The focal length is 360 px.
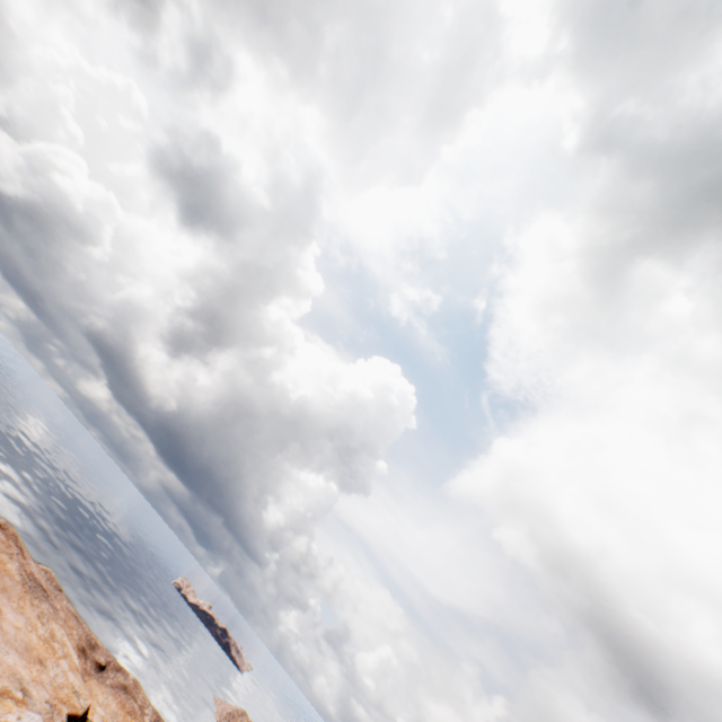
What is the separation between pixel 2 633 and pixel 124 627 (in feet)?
225

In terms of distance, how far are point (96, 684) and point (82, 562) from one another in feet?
198

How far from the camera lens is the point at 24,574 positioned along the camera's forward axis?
27766mm

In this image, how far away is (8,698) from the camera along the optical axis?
62.7ft

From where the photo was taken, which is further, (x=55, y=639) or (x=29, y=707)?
(x=55, y=639)

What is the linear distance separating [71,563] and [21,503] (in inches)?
613

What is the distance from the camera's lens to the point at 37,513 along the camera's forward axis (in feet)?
249

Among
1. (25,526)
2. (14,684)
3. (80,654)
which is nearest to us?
(14,684)

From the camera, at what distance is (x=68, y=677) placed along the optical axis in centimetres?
2589

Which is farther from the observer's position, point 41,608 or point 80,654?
point 80,654

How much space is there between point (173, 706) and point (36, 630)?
204ft

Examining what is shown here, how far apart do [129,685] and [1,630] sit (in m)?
22.0

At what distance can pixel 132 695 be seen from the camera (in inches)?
1432

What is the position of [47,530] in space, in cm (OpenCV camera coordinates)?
(-6450, 3498, 7438)

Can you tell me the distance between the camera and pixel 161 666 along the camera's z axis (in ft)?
251

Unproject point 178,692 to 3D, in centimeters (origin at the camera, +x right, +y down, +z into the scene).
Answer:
(-3757, 6827, 7444)

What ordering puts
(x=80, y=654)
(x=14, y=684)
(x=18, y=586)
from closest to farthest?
(x=14, y=684)
(x=18, y=586)
(x=80, y=654)

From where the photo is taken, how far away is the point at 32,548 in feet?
205

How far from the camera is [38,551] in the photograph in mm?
64188

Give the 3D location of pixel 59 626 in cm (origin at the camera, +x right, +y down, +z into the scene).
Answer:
(-2445, 2153, 2925)

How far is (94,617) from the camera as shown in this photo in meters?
64.6

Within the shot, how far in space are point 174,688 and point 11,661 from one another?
73.7 metres

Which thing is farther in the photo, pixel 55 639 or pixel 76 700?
pixel 55 639
